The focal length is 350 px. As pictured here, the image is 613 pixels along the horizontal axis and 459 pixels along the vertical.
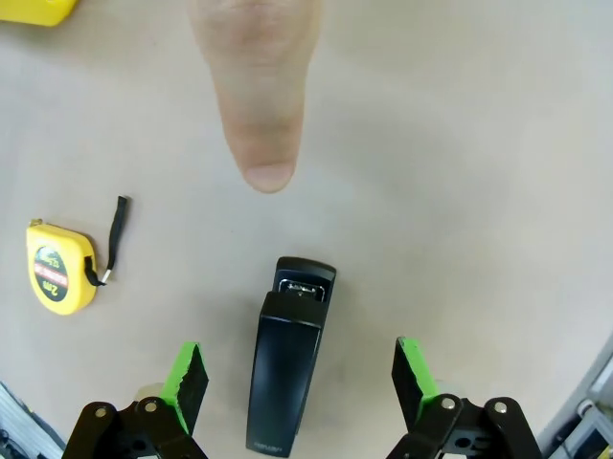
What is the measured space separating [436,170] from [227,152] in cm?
11.3

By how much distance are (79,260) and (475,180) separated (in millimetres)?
240

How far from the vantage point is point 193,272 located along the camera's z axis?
0.653 ft

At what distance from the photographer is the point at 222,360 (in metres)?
0.209

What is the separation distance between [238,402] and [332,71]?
8.37 inches

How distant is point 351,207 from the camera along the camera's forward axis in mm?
183

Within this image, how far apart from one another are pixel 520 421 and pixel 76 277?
23.6 centimetres

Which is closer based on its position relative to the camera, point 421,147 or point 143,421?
point 143,421

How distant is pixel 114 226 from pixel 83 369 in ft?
0.439

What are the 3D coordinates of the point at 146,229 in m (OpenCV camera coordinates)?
(-0.098, -0.005, 0.197)

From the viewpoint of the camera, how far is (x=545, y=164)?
16.7 cm

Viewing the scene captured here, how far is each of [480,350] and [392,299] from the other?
0.070m

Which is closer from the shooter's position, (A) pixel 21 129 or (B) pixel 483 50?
(B) pixel 483 50

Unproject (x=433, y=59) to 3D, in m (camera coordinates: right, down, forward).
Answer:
(0.069, -0.097, 0.163)

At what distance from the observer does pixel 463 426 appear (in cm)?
8.3

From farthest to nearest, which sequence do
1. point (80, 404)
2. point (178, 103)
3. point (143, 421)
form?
1. point (80, 404)
2. point (178, 103)
3. point (143, 421)

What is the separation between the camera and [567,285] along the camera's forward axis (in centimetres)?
17.8

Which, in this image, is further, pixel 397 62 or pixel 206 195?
pixel 206 195

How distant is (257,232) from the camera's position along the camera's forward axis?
0.191m

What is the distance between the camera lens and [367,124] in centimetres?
17.4

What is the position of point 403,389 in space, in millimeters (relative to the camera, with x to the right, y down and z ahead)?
(35, 55, 114)

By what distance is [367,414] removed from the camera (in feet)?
0.678

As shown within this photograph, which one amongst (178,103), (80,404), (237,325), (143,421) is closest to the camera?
(143,421)
